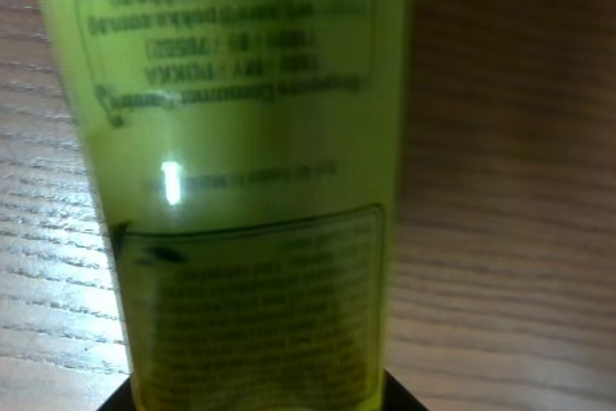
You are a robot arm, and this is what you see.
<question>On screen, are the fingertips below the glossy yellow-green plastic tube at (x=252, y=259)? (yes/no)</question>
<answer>yes</answer>
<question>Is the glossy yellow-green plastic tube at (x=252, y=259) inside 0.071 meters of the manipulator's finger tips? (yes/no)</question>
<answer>yes</answer>
